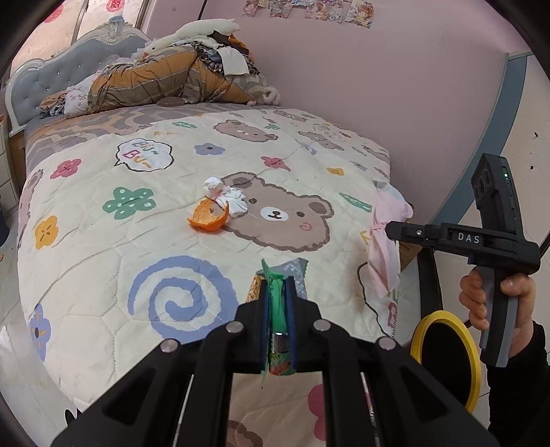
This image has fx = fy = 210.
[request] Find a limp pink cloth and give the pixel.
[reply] column 385, row 254
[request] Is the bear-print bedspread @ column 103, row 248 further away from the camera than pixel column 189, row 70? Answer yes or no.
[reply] No
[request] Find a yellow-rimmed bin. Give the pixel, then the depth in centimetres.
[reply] column 443, row 318, 32.4 cm
